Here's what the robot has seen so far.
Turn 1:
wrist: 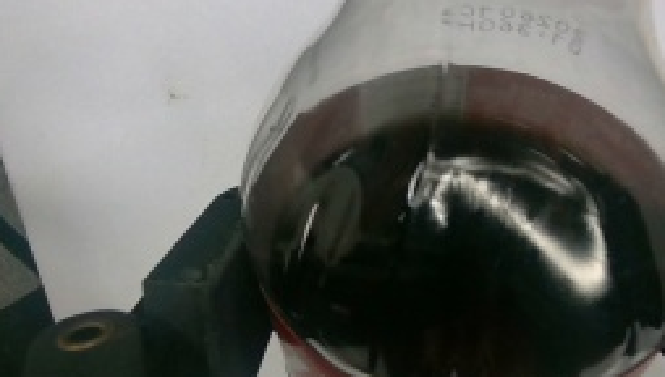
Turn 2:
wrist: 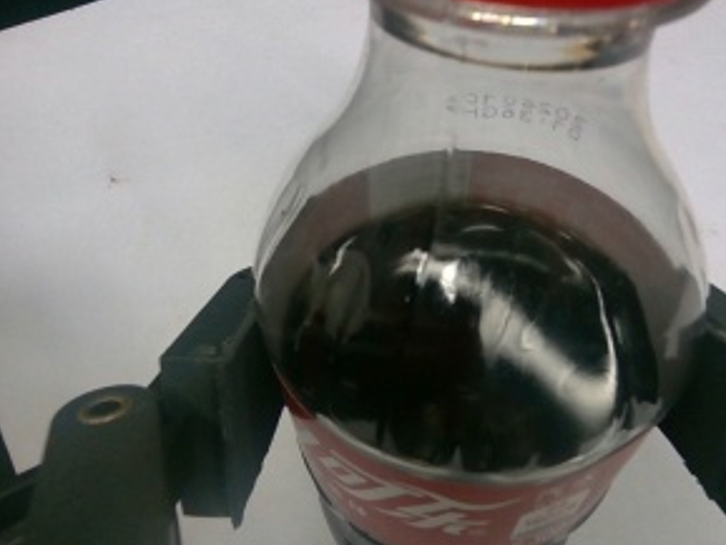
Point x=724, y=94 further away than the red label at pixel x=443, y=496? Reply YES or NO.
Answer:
YES
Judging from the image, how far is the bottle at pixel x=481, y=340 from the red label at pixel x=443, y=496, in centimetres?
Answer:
2 cm
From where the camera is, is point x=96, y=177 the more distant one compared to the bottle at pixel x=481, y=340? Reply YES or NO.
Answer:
YES
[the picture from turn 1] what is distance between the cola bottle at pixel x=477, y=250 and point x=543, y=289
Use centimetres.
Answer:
1 cm
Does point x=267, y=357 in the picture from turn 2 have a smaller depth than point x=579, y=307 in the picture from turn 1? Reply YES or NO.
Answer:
NO
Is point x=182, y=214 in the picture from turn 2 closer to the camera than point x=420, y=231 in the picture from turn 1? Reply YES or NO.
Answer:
NO
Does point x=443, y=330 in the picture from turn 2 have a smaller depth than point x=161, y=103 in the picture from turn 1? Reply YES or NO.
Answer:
YES
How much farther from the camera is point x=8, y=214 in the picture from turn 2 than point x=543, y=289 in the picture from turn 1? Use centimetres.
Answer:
21 cm
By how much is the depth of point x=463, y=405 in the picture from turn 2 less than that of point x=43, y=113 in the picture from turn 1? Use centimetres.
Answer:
23 cm
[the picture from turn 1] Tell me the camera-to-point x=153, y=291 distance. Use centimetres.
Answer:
8 cm
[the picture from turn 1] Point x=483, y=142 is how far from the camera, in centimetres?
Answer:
7 cm
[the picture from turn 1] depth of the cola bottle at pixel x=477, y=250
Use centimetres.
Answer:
6 cm
